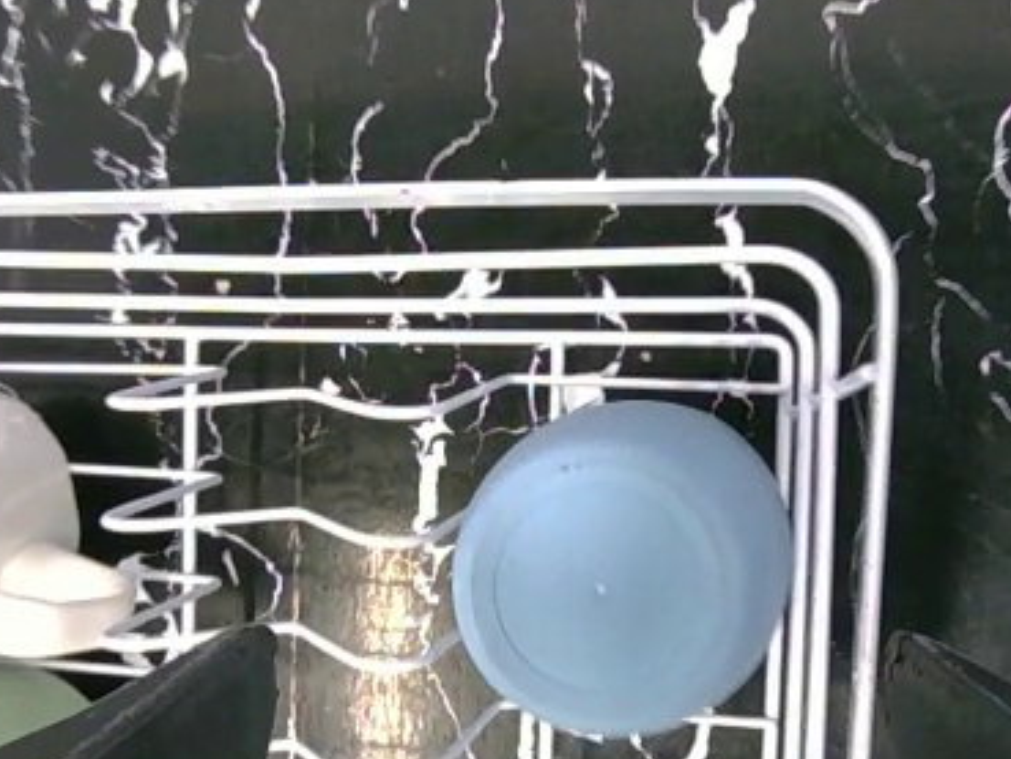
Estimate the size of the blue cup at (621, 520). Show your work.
True size ≈ 6.3 cm
Edge pixels: (621, 401), (621, 735)
Apparent size = 735 − 401 = 334 px
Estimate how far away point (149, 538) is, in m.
0.342
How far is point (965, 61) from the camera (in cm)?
29.9
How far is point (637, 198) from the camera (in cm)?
20.6
